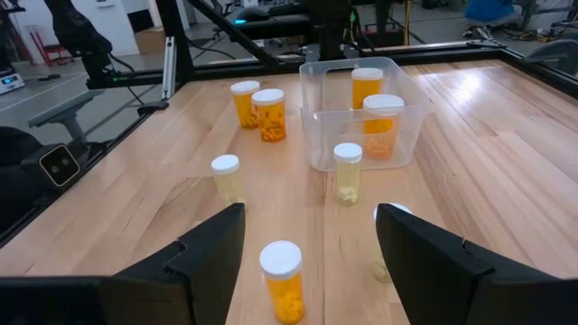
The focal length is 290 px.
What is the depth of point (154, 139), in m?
0.446
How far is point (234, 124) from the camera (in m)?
0.474
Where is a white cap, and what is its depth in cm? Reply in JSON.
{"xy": [280, 257], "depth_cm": 17.1}
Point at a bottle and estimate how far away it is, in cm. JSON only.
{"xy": [348, 152], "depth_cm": 27.2}
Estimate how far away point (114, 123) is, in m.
0.588
